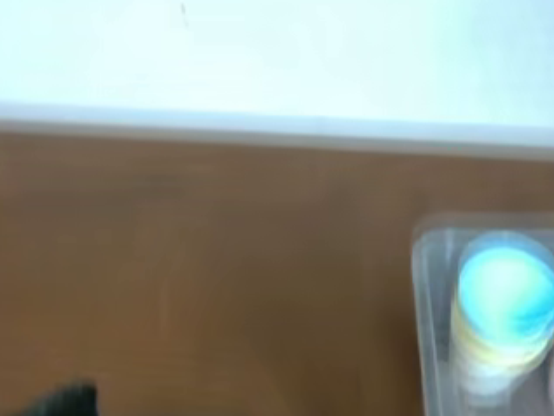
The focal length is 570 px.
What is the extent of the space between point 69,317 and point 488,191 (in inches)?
18.10

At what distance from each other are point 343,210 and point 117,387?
284 millimetres

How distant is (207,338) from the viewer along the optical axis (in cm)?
54.1

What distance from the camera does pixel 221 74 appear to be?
67.0 cm

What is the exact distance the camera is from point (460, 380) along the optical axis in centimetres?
46.3

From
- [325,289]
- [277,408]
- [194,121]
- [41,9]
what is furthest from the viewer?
[194,121]

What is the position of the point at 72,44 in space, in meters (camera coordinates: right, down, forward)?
(-0.226, -0.184, 0.677)

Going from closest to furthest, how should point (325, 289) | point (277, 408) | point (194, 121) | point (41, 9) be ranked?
1. point (277, 408)
2. point (325, 289)
3. point (41, 9)
4. point (194, 121)

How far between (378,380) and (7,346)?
33.9cm

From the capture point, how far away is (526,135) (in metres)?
0.652

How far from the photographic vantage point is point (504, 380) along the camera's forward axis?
0.424 m

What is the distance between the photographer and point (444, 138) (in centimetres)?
67.9

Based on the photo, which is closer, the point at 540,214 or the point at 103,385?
the point at 103,385

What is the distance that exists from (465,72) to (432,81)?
0.038 meters

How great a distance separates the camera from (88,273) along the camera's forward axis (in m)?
0.606

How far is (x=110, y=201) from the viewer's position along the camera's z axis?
2.197ft

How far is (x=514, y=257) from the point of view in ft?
1.334

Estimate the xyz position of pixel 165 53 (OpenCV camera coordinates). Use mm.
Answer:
(-122, -174, 662)

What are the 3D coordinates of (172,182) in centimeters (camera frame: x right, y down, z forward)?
(-11.8, -2.9, 68.3)

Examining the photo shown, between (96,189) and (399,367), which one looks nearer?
(399,367)

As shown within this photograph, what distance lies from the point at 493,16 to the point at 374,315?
0.323 m

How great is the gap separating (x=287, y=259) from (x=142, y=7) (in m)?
0.306

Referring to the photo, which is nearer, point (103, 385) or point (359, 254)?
point (103, 385)
